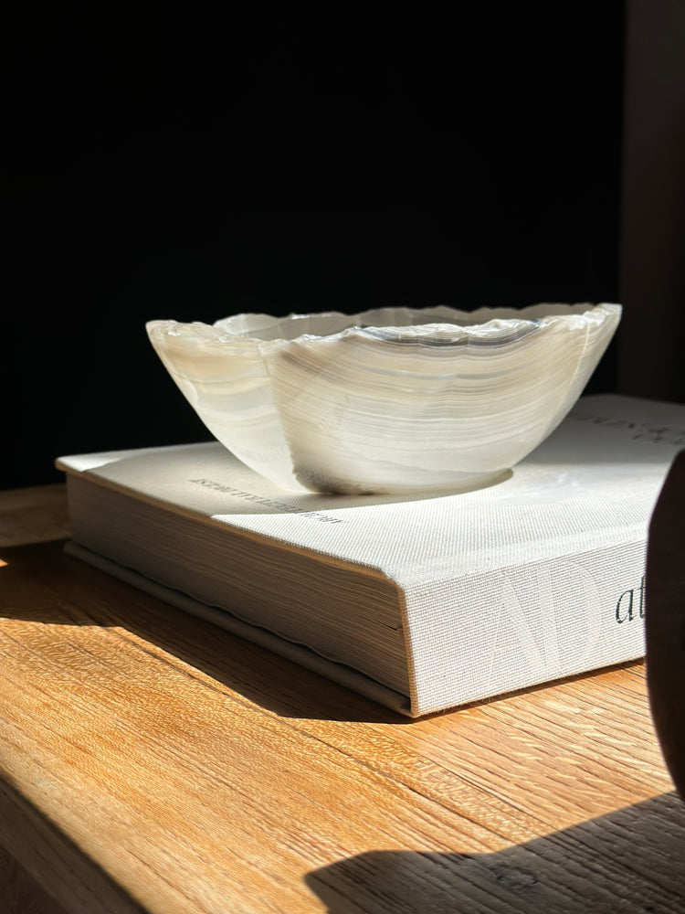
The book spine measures 44 millimeters across.
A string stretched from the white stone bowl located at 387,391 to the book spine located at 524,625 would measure 122 millimeters.
